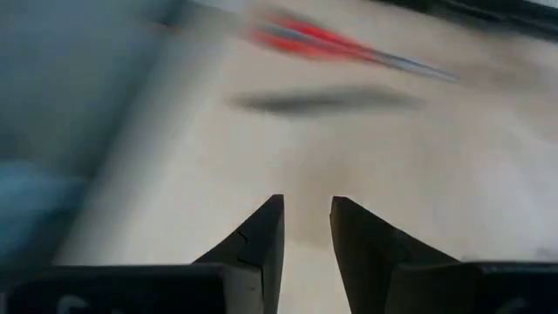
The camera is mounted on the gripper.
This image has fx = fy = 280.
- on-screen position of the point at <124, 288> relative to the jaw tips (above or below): below
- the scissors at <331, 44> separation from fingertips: 0.233 m
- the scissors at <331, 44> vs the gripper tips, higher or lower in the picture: higher
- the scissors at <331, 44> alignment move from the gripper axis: right: 0.038 m / up: 0.063 m
